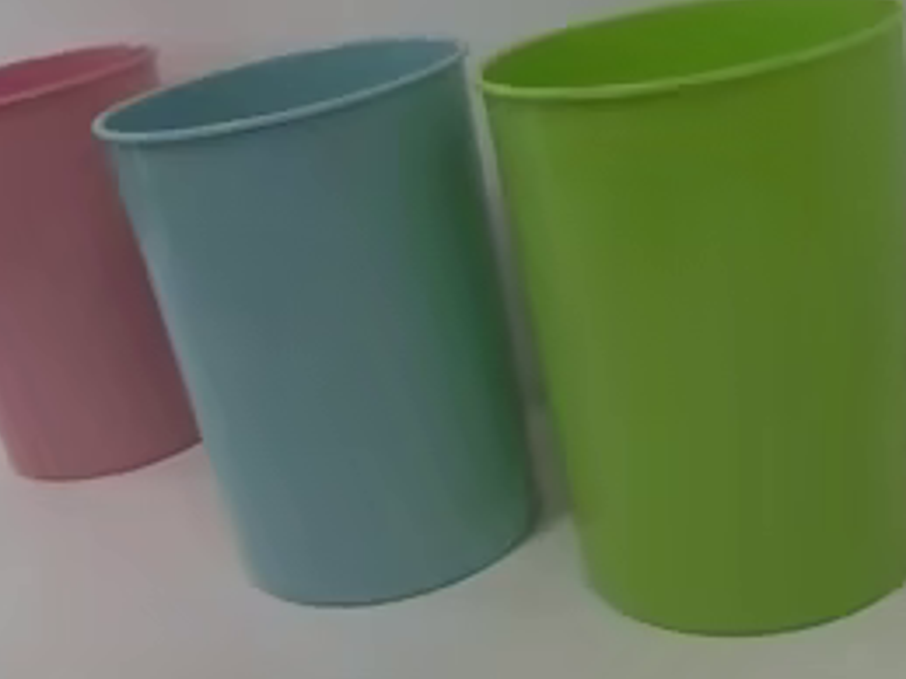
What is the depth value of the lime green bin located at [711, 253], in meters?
~0.474 m
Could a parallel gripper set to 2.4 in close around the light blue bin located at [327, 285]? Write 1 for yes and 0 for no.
0
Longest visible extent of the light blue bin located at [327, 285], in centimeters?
~26.6 cm
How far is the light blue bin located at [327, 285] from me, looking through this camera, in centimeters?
~55.7 cm
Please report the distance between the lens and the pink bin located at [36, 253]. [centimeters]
~75.3 cm
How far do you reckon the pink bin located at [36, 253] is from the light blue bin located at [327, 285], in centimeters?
~27.1 cm
